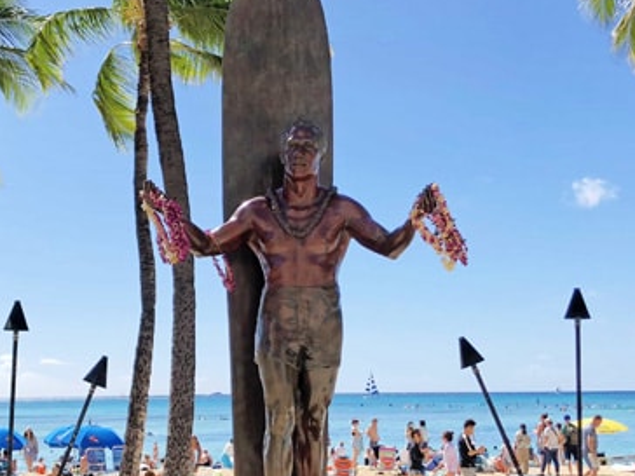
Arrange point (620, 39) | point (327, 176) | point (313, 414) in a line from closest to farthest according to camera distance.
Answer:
point (313, 414) < point (327, 176) < point (620, 39)

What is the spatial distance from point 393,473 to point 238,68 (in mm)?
20887

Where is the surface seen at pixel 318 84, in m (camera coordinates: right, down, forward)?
(0.00, -1.08, 6.03)

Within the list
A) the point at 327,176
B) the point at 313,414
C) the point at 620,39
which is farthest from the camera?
the point at 620,39

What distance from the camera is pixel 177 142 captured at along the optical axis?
1088cm

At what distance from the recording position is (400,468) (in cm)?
2529

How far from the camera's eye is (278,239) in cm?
502

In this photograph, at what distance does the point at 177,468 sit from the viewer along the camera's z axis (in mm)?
10413

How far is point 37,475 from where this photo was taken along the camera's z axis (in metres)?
23.0

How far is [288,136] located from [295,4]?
1.44 metres

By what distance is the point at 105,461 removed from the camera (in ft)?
86.5

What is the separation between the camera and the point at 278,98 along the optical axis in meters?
5.92

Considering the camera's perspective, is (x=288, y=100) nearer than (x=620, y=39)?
Yes

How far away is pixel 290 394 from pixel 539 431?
21821mm

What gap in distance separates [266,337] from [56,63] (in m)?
12.1

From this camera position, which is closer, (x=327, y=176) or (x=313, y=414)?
(x=313, y=414)

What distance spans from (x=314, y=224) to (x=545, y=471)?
70.8ft

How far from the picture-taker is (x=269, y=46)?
5.99 metres

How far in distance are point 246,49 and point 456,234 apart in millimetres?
2110

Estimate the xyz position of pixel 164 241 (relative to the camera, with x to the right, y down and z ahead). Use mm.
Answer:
(-917, 24, 4971)

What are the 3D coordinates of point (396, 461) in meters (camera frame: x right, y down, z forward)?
(2.58, 7.28, 26.82)

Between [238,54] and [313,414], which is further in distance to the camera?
[238,54]

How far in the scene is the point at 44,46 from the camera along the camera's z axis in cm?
1526
